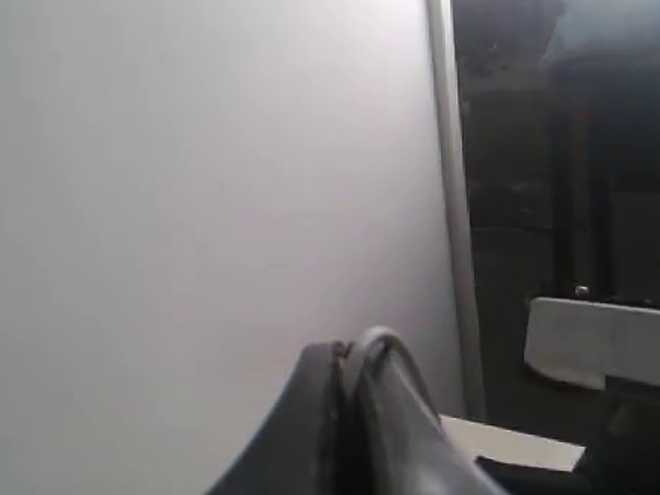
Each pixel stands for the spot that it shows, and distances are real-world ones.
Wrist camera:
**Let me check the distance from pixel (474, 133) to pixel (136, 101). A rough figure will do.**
about 2.6 meters

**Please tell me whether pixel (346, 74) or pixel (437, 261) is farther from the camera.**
pixel (437, 261)

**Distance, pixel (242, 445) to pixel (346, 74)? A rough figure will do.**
about 0.6 meters

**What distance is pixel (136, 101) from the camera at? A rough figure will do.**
about 0.8 meters

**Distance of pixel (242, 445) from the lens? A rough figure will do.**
about 1.1 meters

